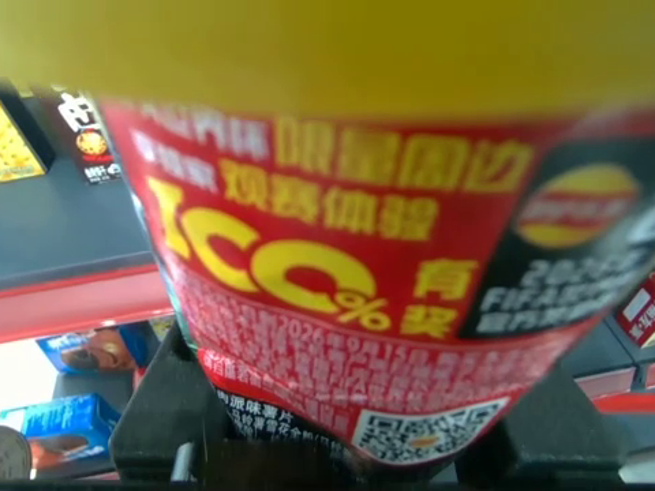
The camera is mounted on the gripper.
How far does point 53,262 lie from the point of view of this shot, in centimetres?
29.3
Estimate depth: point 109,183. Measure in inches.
13.5
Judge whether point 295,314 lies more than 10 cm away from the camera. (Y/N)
N
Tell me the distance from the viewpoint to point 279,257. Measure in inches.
1.7
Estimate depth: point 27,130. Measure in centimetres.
33.3
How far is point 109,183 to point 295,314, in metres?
0.344
